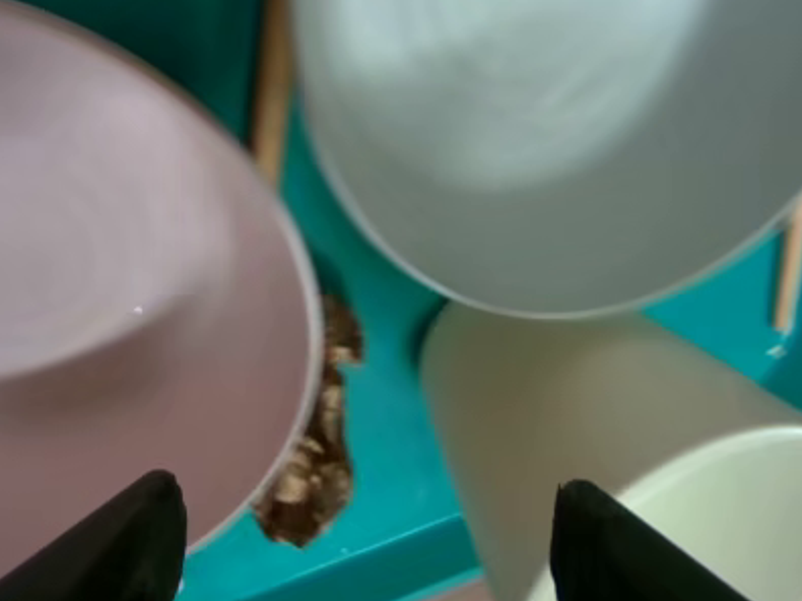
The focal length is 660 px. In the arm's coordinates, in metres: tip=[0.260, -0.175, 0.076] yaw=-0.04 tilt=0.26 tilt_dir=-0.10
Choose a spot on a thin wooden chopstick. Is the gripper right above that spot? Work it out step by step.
Thin wooden chopstick: at (273, 88)
Where the gripper would land: (321, 373)
Offset right in the picture ≈ -0.001 m
Offset up in the picture ≈ 0.045 m
Picture right, in the arm's axes = (cos(yaw), sin(yaw)) = (cos(-0.04), sin(-0.04)) = (0.999, -0.040)
Picture up, in the arm's axes = (-sin(yaw), cos(yaw)) = (0.040, 0.999)
Move = offset right × picture right + offset up × picture up = -0.001 × (0.999, -0.040) + 0.045 × (0.040, 0.999) = (0.001, 0.045) m
Goal = tip + move = (0.260, -0.175) + (0.001, 0.045) = (0.261, -0.130) m
Length of the move = √(0.001² + 0.045²) = 0.045 m
Lined up (within 0.02 m)? 0.045 ≥ 0.02, so no
